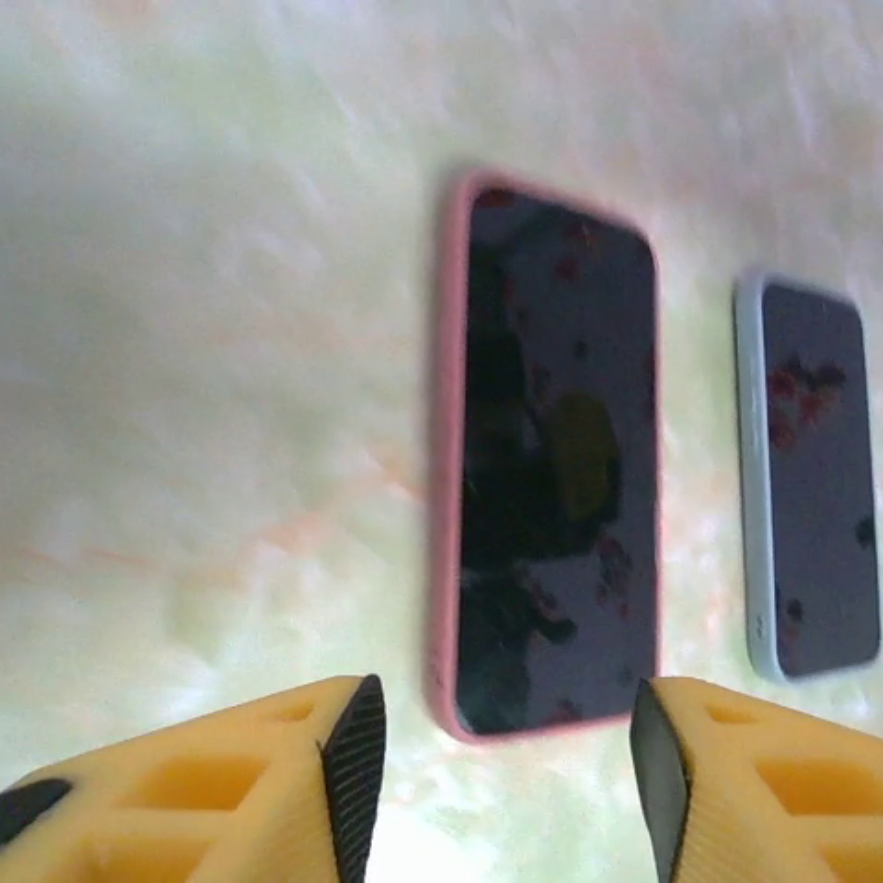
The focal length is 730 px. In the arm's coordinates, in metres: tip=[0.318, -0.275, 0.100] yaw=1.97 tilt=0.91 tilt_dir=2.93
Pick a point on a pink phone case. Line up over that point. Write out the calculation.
Pink phone case: pixel (447, 460)
Where the gripper would land: (288, 630)
Offset right in the picture ≈ 0.035 m
Offset up in the picture ≈ 0.041 m
Picture right, in the arm's axes = (cos(yaw), sin(yaw)) = (cos(1.97), sin(1.97)) = (-0.389, 0.921)
Picture up, in the arm's axes = (-sin(yaw), cos(yaw)) = (-0.921, -0.389)
Move = offset right · picture right + offset up · picture up = 0.035 · (-0.389, 0.921) + 0.041 · (-0.921, -0.389) = (-0.051, 0.016) m
Goal = tip + move = (0.318, -0.275) + (-0.051, 0.016) = (0.267, -0.259) m
Length of the move = √((-0.051)² + 0.016²) = 0.053 m
Lined up to begin with (within 0.02 m)? 0.053 ≥ 0.02, so no
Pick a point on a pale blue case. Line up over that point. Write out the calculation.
Pale blue case: pixel (810, 475)
Where the gripper would land: (288, 630)
Offset right in the picture ≈ 0.188 m
Offset up in the picture ≈ 0.051 m
Picture right, in the arm's axes = (cos(yaw), sin(yaw)) = (cos(1.97), sin(1.97)) = (-0.389, 0.921)
Picture up, in the arm's axes = (-sin(yaw), cos(yaw)) = (-0.921, -0.389)
Move = offset right · picture right + offset up · picture up = 0.188 · (-0.389, 0.921) + 0.051 · (-0.921, -0.389) = (-0.120, 0.153) m
Goal = tip + move = (0.318, -0.275) + (-0.120, 0.153) = (0.198, -0.122) m
Length of the move = √((-0.120)² + 0.153²) = 0.194 m
Lined up to begin with (within 0.02 m)? 0.194 ≥ 0.02, so no
